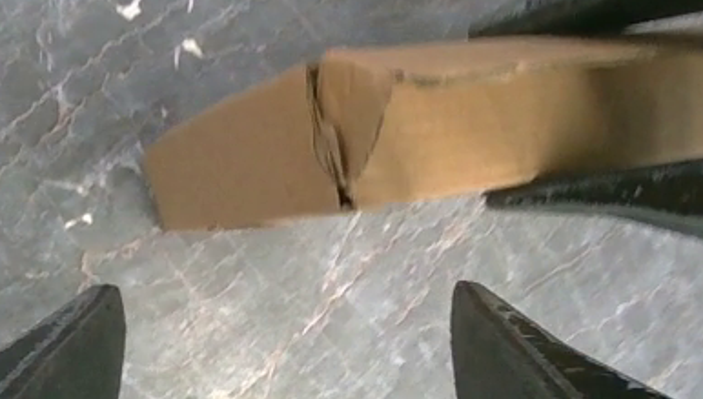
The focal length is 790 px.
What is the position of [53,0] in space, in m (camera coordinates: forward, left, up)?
(0.260, 0.101, 0.067)

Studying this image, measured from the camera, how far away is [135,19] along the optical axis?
272 millimetres

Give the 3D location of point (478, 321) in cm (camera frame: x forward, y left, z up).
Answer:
(12.9, -2.0, -2.0)

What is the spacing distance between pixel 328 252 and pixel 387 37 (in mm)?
91

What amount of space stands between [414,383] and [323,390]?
40 millimetres

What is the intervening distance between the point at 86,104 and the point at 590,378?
0.685 ft

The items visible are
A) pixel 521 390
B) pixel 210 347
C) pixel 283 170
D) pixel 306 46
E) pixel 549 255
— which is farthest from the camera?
pixel 549 255

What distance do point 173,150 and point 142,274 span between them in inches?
2.08

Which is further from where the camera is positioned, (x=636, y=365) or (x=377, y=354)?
(x=636, y=365)

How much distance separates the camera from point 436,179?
6.44 inches

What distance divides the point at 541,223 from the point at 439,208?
0.174 ft

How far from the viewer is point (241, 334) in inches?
11.02

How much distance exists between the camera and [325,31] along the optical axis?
308 mm

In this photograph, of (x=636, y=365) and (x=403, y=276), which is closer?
(x=403, y=276)

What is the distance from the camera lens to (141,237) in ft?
0.873

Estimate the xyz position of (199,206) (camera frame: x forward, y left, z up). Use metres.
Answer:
(0.228, 0.045, -0.002)

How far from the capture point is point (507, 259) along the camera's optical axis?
0.338 metres

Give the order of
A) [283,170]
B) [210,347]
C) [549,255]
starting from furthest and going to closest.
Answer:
[549,255], [210,347], [283,170]

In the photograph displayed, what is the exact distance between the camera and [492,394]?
11.8 centimetres

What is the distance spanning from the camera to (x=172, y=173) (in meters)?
0.244

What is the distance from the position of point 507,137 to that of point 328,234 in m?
0.139

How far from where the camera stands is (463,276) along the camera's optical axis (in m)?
0.327

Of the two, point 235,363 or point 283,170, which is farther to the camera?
point 235,363
